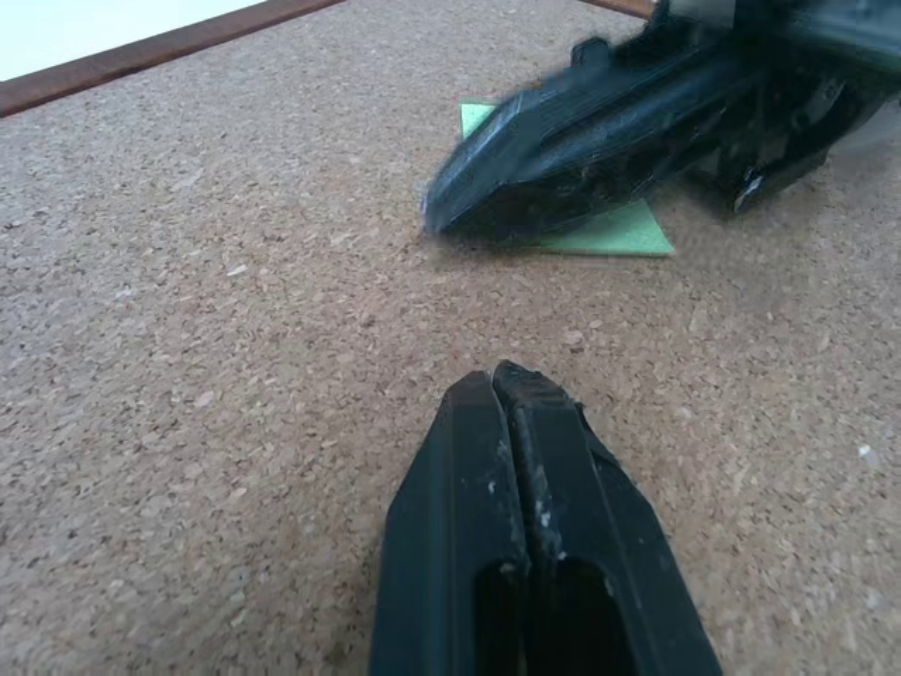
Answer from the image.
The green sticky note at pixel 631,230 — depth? 0.147 metres.
